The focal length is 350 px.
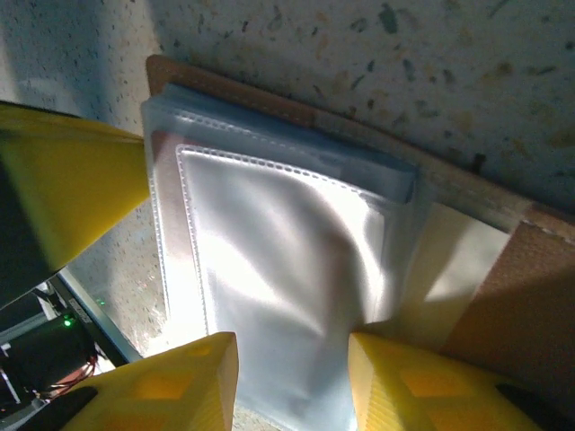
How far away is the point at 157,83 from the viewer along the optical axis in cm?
10.9

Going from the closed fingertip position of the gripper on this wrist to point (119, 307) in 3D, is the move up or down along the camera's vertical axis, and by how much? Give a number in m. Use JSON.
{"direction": "down", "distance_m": 0.034}

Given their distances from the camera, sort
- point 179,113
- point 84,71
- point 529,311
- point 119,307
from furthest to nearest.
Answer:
point 119,307, point 84,71, point 179,113, point 529,311

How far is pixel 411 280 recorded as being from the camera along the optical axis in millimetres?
73

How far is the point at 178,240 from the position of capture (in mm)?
108

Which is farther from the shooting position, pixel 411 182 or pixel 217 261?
pixel 217 261

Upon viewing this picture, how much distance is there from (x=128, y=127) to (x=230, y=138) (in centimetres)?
8.7

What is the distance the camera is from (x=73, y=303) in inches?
15.11

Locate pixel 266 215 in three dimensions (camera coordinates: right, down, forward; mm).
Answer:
(-5, -1, 83)

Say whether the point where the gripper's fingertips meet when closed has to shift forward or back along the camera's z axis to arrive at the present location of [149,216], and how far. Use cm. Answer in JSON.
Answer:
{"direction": "forward", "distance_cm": 7.2}

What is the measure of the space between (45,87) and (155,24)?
0.434ft

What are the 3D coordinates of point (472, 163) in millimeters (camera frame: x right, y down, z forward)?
(32, -10, 61)

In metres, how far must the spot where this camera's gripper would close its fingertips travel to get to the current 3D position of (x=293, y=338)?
0.006

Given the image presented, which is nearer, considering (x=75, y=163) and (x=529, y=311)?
(x=529, y=311)

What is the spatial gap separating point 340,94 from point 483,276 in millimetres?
45

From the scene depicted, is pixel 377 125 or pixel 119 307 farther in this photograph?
pixel 119 307

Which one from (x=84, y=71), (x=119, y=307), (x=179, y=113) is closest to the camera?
(x=179, y=113)

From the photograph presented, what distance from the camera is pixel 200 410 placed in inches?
2.32

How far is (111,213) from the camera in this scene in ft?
0.323

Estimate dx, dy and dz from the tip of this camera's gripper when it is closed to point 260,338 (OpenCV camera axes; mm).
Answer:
(-10, 2, 15)

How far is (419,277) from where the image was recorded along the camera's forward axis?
7.2cm

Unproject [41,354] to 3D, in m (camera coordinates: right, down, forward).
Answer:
(-0.246, 0.134, 0.346)

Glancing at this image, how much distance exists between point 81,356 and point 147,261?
25.7 cm

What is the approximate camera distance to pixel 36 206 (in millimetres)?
84

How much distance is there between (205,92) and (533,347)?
0.305 ft

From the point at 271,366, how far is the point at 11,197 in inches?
3.32

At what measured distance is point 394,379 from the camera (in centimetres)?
6.5
